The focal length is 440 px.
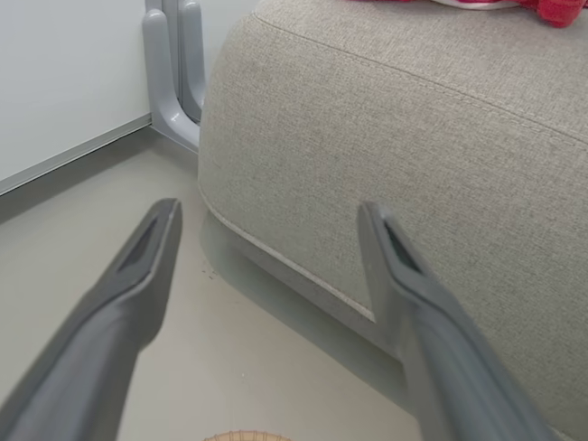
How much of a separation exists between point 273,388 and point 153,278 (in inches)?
17.74

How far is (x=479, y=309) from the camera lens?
0.357m

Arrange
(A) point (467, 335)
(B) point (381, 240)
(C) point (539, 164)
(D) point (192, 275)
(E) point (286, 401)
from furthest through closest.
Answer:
(D) point (192, 275) → (E) point (286, 401) → (C) point (539, 164) → (B) point (381, 240) → (A) point (467, 335)

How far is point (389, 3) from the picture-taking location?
0.383 m

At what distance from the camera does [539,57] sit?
0.335 meters

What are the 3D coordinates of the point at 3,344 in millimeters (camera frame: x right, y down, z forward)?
(-338, 146, 477)

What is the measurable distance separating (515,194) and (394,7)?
0.189 m

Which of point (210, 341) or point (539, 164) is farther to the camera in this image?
point (210, 341)

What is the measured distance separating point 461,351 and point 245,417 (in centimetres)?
44.3

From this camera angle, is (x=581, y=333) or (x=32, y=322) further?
(x=32, y=322)

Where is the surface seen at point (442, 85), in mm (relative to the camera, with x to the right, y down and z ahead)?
(109, -100, 333)

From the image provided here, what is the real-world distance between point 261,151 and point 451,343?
356 mm

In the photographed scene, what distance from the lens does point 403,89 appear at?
34.2cm

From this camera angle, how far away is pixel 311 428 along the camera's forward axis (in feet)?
1.547

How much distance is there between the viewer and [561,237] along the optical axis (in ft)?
0.998

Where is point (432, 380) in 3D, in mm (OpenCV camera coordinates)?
(24, 28, 77)

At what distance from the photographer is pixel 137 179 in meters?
0.725

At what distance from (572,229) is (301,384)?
12.88 inches

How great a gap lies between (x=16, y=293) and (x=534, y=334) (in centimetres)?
56.7

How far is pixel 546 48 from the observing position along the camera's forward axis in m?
0.342

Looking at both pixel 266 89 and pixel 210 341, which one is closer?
pixel 266 89

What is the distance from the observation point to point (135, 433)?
0.435 m

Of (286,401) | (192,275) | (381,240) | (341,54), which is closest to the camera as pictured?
(381,240)
